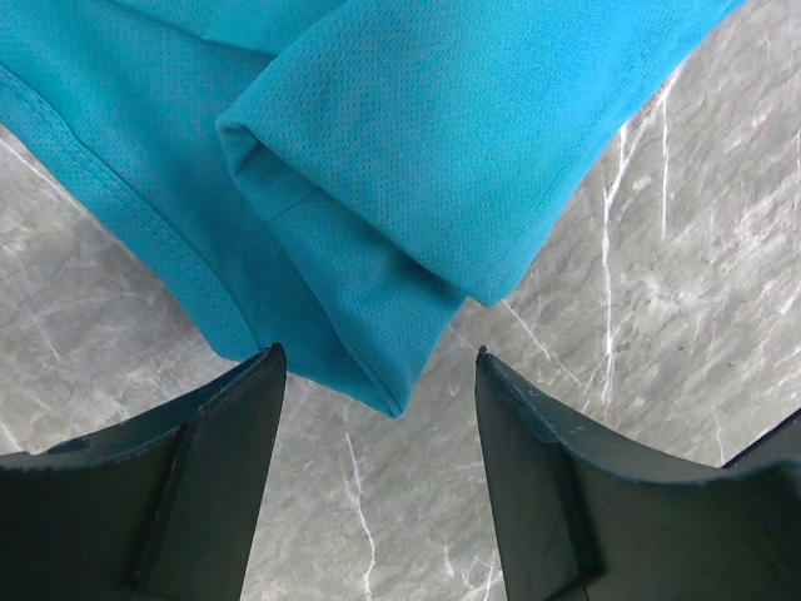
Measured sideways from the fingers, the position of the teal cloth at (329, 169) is 0.4 inches to the left.
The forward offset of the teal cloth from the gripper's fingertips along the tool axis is 0.6 inches.
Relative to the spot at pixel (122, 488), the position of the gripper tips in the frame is higher.
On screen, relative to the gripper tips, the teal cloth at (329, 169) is higher.
